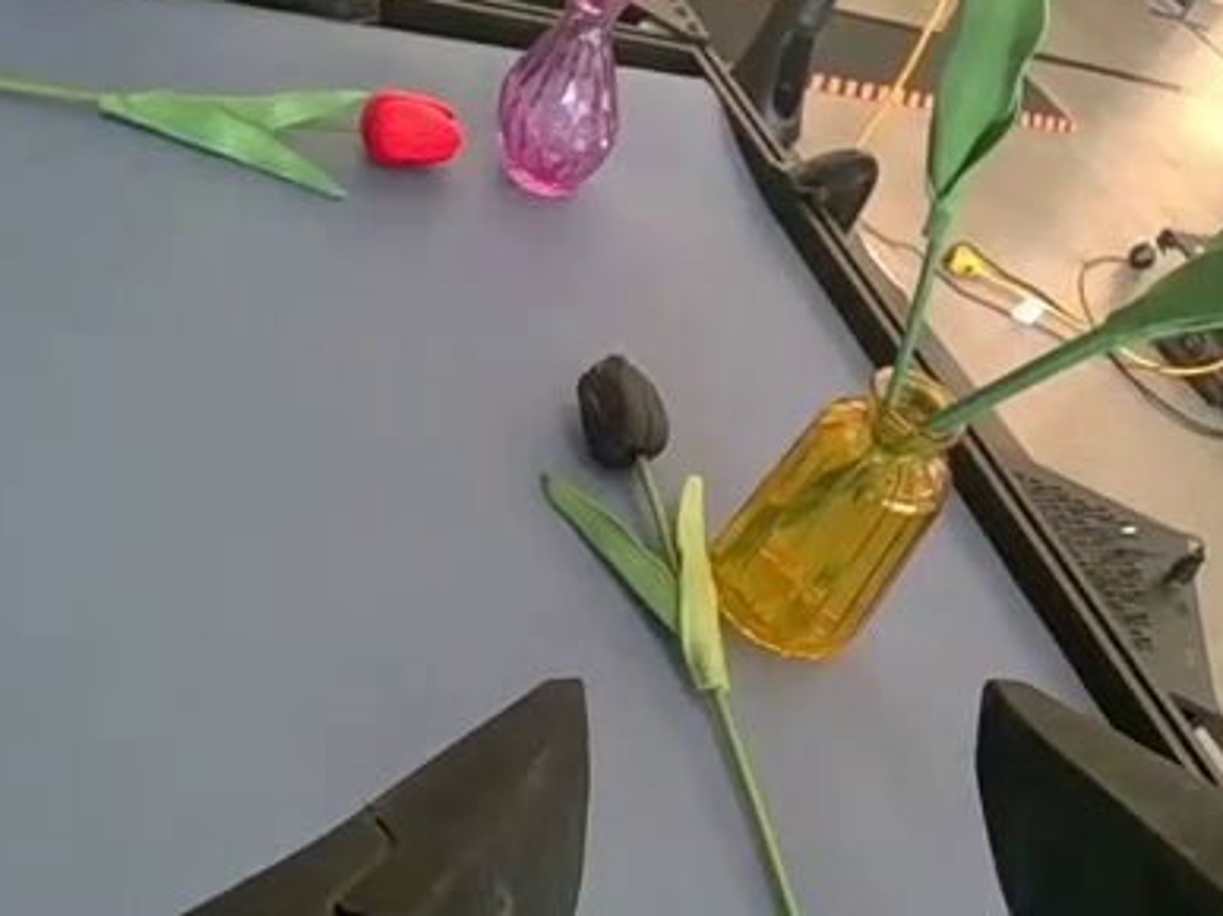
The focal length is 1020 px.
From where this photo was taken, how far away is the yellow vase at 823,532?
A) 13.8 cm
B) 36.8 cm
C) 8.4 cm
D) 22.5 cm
B
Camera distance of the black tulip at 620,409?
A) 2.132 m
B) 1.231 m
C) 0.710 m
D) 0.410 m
D
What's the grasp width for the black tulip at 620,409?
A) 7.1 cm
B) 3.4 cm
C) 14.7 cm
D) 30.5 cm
B
